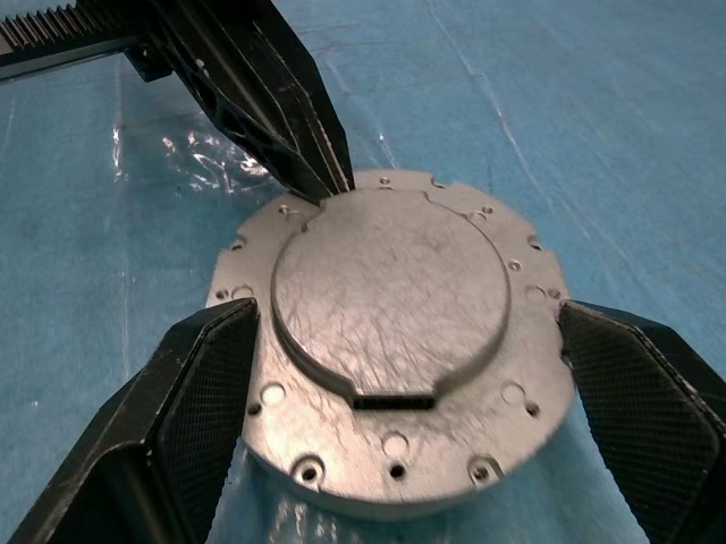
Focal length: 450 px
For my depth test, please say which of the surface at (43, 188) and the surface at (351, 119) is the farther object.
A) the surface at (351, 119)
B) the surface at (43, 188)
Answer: A) the surface at (351, 119)
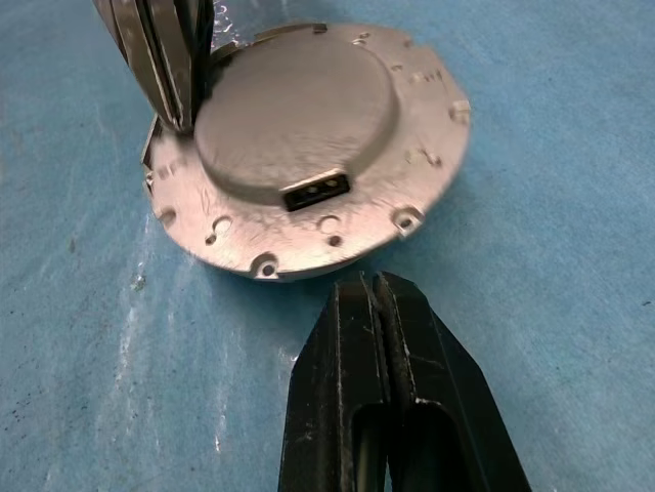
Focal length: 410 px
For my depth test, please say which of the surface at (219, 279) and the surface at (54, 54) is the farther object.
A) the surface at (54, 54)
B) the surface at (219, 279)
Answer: A) the surface at (54, 54)
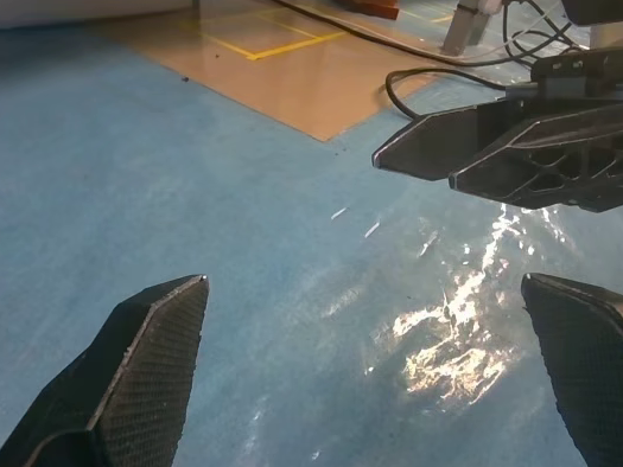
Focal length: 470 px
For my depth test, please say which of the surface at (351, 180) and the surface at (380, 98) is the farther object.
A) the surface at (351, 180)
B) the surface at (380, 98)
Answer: B) the surface at (380, 98)
